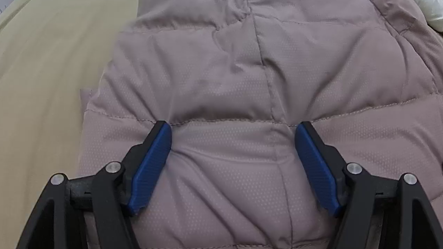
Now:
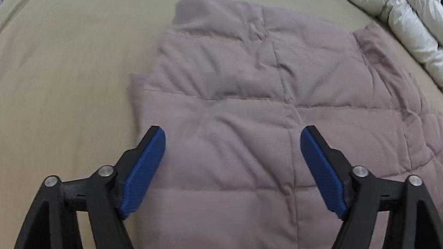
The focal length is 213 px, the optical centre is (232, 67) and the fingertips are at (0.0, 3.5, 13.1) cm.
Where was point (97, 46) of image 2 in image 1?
[59, 61]
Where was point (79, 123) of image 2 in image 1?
[32, 150]
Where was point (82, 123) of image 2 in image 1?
[34, 150]
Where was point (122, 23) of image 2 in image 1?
[88, 31]
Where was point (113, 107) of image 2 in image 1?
[66, 129]
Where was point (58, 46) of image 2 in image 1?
[24, 66]
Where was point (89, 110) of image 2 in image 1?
[42, 135]
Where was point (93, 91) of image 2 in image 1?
[48, 112]
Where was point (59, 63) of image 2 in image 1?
[23, 83]
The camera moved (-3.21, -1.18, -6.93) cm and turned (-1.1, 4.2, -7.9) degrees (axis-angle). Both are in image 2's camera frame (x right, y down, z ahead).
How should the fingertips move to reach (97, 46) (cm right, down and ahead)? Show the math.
Match in image 1: (59, 61)
Lens distortion: too large to triangulate
Estimated depth ~ 24.1 cm
Right of the camera ~ -17.8 cm
Down from the camera ~ -2.8 cm
Offset = (right, down, depth) - fingertips = (-17.8, -2.8, 24.1) - (0.0, 3.5, 13.1) = (-17.8, -6.3, 11.0) cm
Would closing now pinch that exact spot? no
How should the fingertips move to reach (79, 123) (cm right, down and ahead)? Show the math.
Match in image 1: (32, 150)
Lens distortion: too large to triangulate
Estimated depth ~ 16.6 cm
Right of the camera ~ -15.2 cm
Down from the camera ~ 5.5 cm
Offset = (right, down, depth) - fingertips = (-15.2, 5.5, 16.6) - (0.0, 3.5, 13.1) = (-15.2, 2.0, 3.5) cm
Would closing now pinch that exact spot? no
